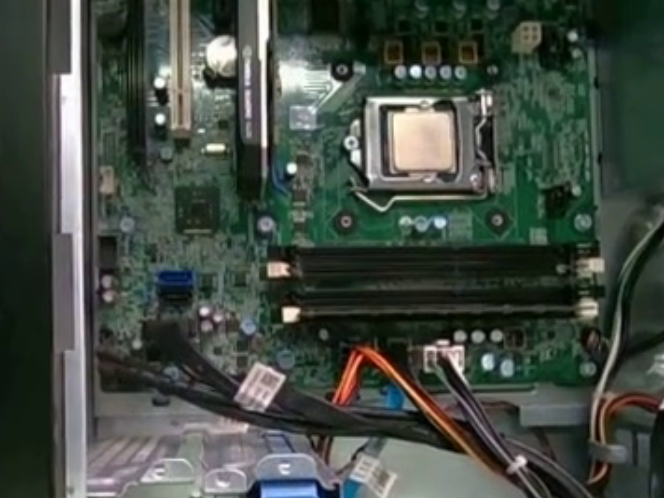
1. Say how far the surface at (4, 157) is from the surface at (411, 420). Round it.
approx 8 inches
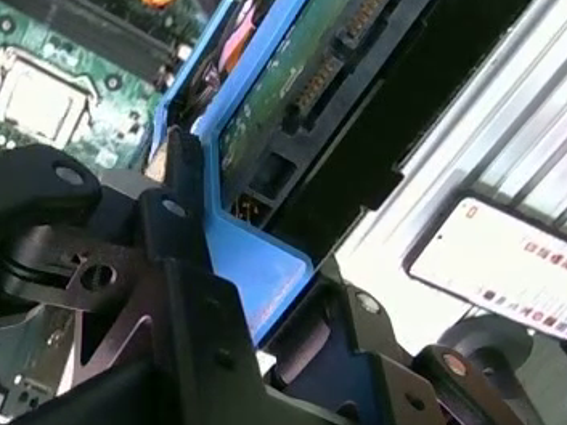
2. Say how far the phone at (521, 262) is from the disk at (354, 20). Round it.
approx 16 inches
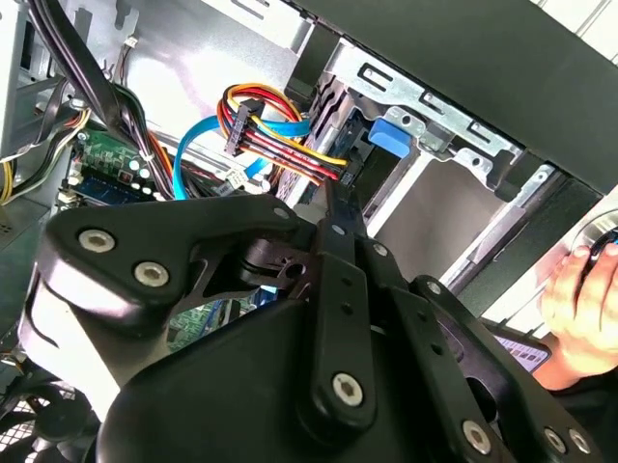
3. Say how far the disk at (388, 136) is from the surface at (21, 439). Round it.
approx 15 inches
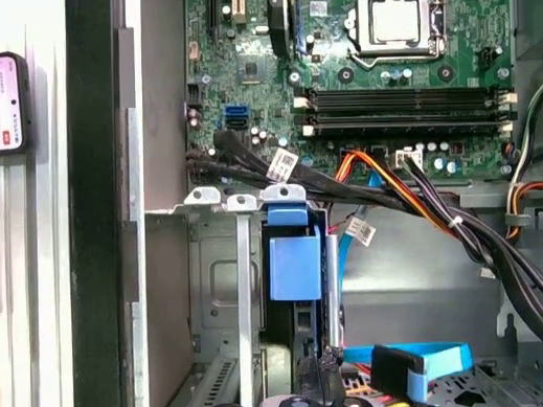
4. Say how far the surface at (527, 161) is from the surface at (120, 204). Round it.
approx 11 inches
